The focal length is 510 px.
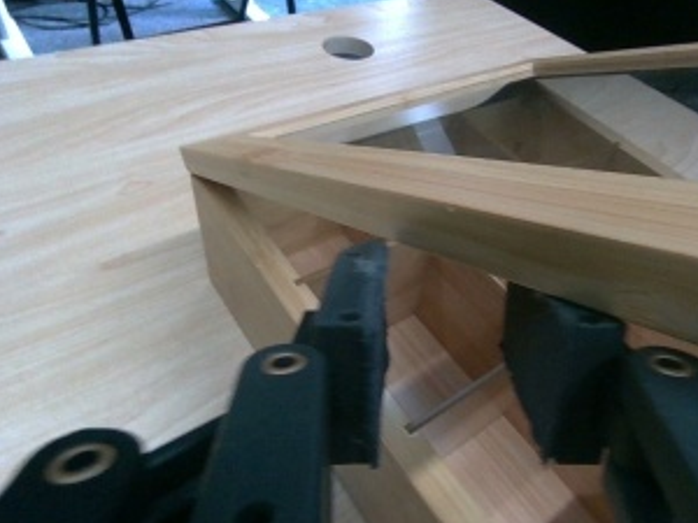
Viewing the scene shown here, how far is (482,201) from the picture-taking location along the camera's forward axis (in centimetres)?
9.2

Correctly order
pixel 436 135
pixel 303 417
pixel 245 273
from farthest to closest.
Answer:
pixel 436 135 > pixel 245 273 > pixel 303 417

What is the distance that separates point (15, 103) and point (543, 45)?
19.50 inches

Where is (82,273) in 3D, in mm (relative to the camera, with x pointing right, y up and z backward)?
(-141, -6, -284)

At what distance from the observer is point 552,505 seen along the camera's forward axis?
0.21 meters

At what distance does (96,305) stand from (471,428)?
0.643 ft

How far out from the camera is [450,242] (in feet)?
0.33

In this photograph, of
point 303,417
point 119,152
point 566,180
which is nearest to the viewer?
point 303,417

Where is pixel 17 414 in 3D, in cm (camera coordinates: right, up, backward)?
(-14.1, -6.6, -23.0)

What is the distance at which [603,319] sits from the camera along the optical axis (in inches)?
2.91

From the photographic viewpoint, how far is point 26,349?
0.824 feet

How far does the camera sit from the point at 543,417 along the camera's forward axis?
8.2 cm

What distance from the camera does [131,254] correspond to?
0.29 m

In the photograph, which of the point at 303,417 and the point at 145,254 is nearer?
the point at 303,417

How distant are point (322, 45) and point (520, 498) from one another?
1.419 feet

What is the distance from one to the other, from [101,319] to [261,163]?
14.1cm

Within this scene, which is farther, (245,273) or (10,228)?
(10,228)

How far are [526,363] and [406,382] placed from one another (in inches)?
6.28

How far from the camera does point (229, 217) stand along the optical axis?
21.4 centimetres

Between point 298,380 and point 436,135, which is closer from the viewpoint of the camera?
point 298,380

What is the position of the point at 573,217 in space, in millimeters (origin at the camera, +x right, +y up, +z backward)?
(37, 7, -79)

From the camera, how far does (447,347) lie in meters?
0.25

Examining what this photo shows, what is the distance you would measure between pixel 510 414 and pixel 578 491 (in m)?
0.04
